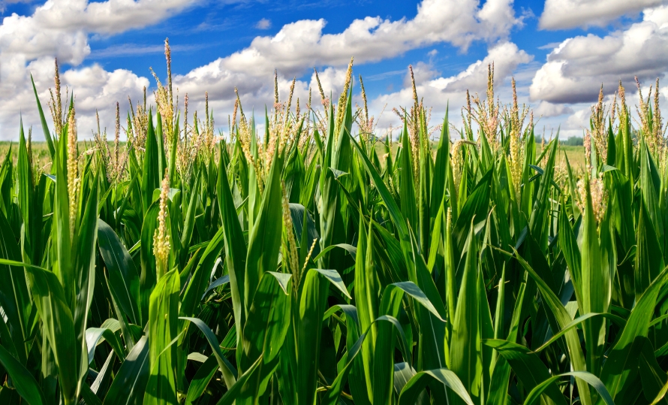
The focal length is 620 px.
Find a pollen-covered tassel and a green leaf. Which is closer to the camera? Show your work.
Pollen-covered tassel: pixel (72, 170), depth ~ 115.1 cm
Green leaf: pixel (120, 271), depth ~ 149.3 cm
Compare the depths: 115.1 < 149.3
Closer to the camera: pollen-covered tassel
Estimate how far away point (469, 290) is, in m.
1.20
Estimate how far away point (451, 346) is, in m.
1.22
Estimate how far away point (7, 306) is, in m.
1.42
